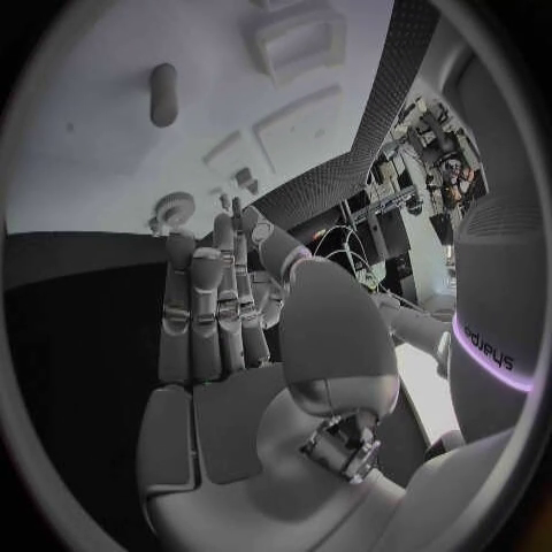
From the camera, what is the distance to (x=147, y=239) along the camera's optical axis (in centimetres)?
24.3

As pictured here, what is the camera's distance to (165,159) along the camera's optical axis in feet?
0.40

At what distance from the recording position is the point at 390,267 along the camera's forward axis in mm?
2862

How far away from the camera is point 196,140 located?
0.12 metres

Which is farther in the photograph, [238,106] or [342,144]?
[342,144]

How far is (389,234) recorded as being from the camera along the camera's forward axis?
42.07 inches

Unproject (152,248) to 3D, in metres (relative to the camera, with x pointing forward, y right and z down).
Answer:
(0.281, -0.266, -0.047)

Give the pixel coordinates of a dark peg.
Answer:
(165, 94)

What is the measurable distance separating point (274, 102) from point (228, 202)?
0.13 meters

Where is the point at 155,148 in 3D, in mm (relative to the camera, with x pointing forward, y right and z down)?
(104, -111, -97)

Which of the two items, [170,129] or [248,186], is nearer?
[170,129]

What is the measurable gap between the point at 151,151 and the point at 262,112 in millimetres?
117

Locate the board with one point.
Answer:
(92,138)

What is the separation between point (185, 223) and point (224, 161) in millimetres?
144

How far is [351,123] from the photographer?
0.588ft

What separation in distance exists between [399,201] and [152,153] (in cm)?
161.4

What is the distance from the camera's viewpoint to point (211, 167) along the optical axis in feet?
0.56

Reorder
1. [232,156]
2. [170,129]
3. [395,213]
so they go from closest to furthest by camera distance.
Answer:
1. [170,129]
2. [232,156]
3. [395,213]

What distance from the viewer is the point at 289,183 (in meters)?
0.32
